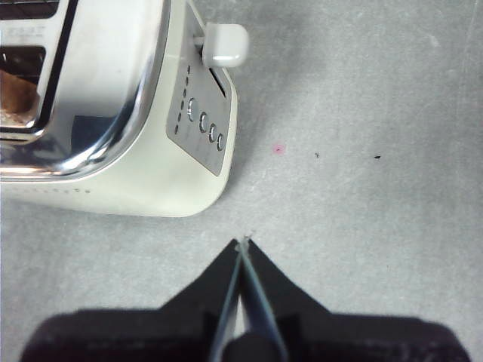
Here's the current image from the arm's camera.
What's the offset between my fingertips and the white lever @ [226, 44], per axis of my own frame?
1.3 centimetres to the left, 7.5 centimetres up, 11.3 centimetres forward
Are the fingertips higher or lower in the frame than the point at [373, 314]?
higher
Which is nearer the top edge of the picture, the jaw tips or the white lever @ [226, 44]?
the white lever @ [226, 44]
